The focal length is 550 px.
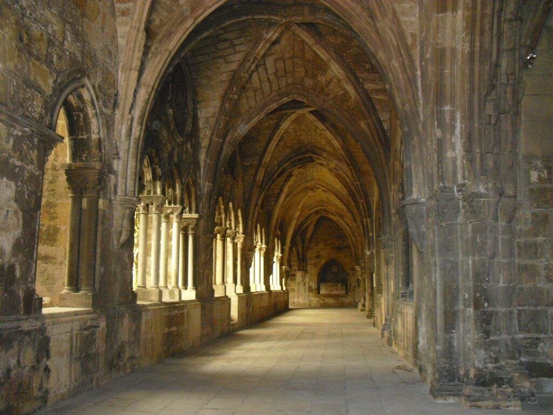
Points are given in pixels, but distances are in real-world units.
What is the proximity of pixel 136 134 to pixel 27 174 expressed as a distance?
252cm

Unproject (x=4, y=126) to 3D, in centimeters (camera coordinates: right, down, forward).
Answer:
(-234, -69, 470)

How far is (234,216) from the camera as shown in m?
15.2

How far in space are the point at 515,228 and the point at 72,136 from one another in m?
5.20

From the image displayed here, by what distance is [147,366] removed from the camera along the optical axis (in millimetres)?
7875

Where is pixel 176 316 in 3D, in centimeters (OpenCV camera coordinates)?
(-172, 188, 944)

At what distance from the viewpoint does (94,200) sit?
6.67 m

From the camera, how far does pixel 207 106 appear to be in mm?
11320

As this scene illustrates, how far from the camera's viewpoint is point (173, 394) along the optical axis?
5.89m

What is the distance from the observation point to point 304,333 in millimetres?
13375

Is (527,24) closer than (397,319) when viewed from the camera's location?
Yes

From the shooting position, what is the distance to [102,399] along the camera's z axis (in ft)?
18.4

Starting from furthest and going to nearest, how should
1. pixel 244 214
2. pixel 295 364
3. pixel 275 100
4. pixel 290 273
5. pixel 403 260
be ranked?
pixel 290 273 → pixel 244 214 → pixel 275 100 → pixel 403 260 → pixel 295 364

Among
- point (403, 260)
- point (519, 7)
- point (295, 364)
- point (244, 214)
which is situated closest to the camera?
point (519, 7)

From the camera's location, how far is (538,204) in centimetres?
580

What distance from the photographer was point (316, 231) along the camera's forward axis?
3312 centimetres

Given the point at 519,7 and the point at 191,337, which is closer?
the point at 519,7

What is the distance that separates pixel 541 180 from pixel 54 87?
5.17 metres

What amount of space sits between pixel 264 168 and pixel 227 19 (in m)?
7.24

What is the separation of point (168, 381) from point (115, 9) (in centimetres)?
480

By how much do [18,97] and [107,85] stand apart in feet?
7.00

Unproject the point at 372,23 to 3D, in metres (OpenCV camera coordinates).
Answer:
(1.30, -2.48, 7.38)
